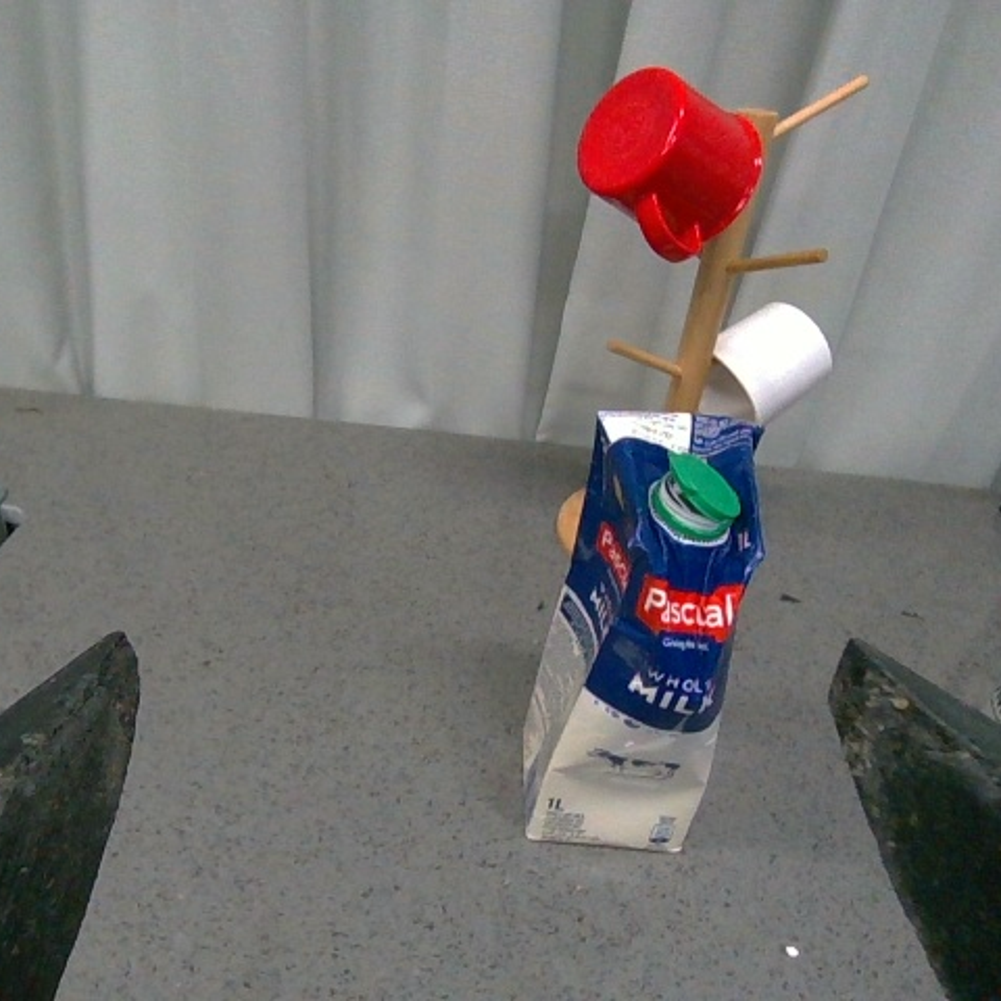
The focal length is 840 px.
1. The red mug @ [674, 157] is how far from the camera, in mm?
401 mm
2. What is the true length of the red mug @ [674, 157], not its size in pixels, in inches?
3.6 in
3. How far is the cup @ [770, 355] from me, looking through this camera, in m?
0.515 m
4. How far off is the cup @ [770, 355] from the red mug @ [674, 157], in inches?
6.6 in
